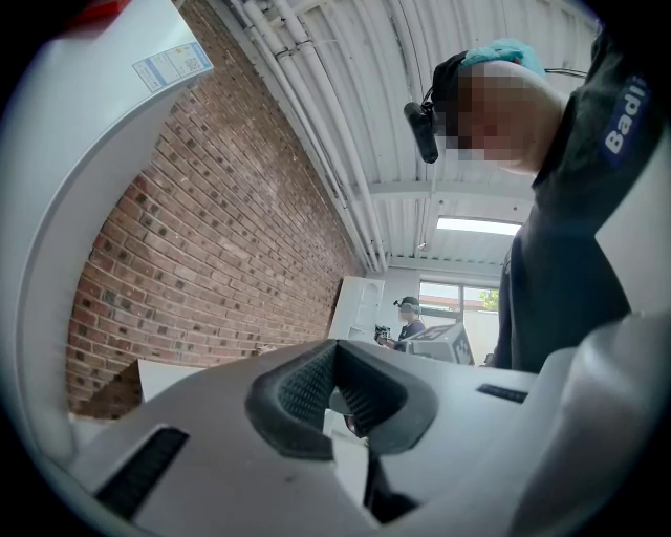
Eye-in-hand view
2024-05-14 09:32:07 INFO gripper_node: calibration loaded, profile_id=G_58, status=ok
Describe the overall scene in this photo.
A wide, tilted view from a gripper shows an indoor room with a brick wall on the left and a white ceiling with pipes and beams. A person in dark clothing stands close by on the right, with their face pixelated. Another person is visible in the background near a window.

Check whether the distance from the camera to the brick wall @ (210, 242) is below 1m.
yes

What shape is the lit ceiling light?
A long, thin rectangle

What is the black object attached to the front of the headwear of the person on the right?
A head-mounted device, possibly a camera

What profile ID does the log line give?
G_58

